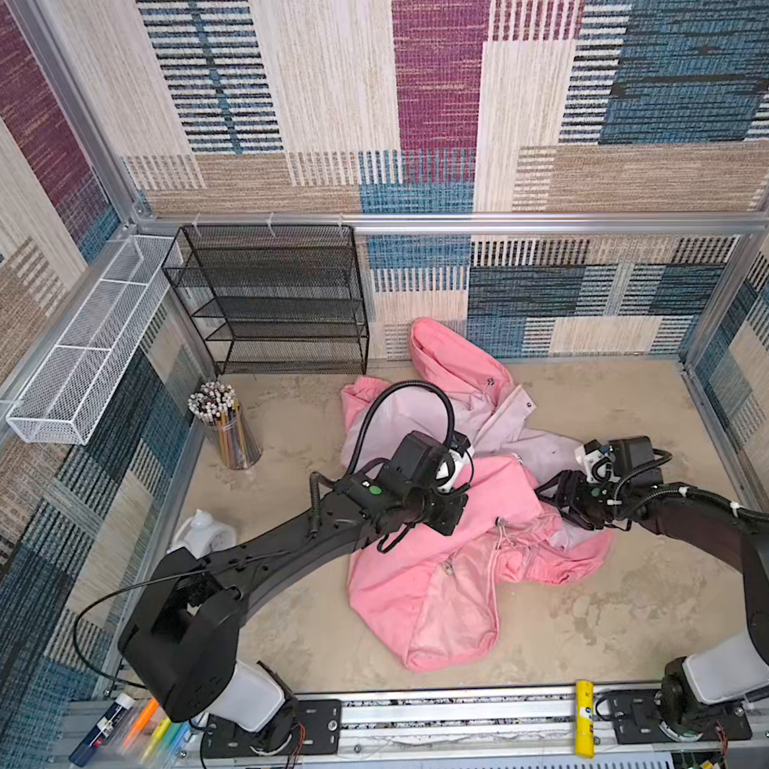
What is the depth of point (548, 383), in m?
1.19
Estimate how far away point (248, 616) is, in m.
0.47
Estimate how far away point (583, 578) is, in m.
0.87
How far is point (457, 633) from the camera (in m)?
0.83
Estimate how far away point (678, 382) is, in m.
1.18
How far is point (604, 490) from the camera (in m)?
0.81
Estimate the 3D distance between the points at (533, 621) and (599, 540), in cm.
19.5
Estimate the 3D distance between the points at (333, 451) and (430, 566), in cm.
33.2
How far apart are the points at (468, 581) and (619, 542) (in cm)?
30.0
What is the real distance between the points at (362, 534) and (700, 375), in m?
1.02
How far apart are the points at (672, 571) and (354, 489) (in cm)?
62.9
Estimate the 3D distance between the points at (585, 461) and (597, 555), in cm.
17.2
